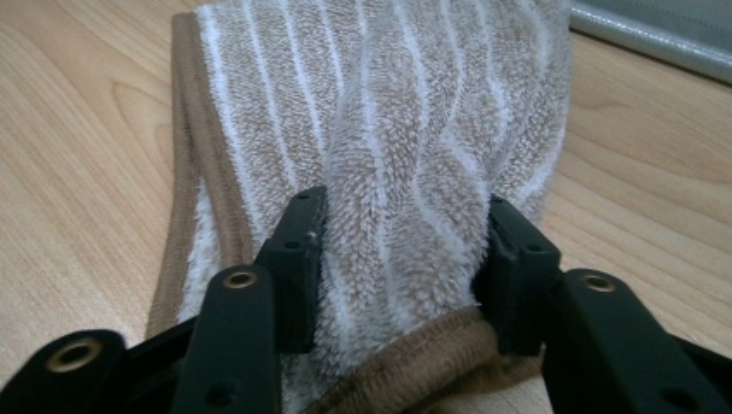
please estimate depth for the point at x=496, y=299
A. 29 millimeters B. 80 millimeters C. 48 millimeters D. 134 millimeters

B. 80 millimeters

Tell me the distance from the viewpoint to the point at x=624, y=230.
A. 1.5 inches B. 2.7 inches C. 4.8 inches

C. 4.8 inches

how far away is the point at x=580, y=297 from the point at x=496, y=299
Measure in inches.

0.7 inches

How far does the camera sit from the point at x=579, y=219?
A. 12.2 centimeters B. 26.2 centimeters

A. 12.2 centimeters

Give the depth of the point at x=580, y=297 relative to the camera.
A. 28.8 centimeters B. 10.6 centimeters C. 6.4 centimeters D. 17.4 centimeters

C. 6.4 centimeters

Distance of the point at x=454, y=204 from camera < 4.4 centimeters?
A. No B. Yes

A. No

